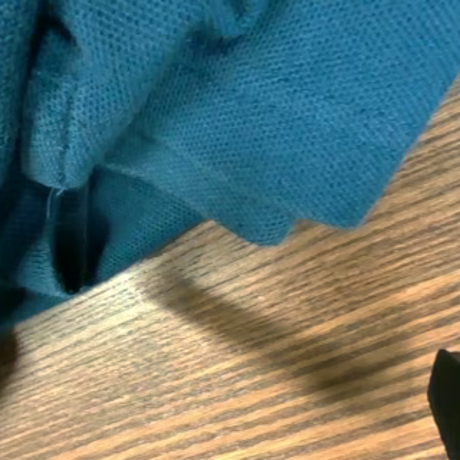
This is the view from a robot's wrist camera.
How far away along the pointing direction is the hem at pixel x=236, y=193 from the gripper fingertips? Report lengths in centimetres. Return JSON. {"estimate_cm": 1.1}
